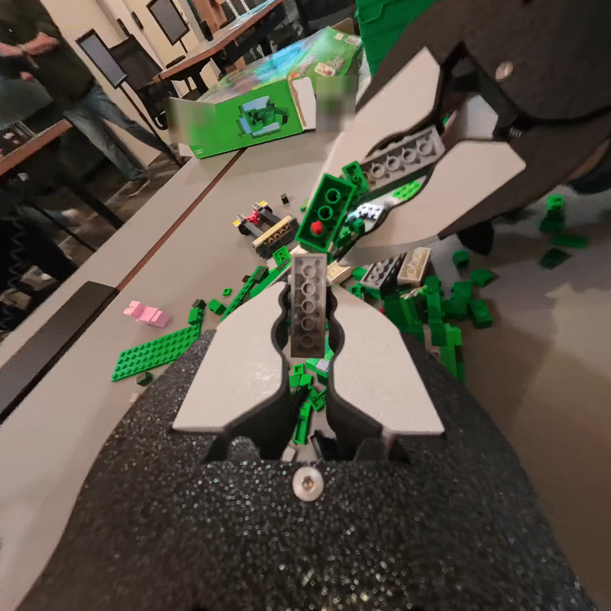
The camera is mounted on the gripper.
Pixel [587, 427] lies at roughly twelve centimetres from the camera.
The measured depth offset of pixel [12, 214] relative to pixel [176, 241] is seventy-two centimetres.
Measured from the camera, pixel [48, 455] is twenty-three centimetres away.
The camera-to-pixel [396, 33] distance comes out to thirty-two centimetres.
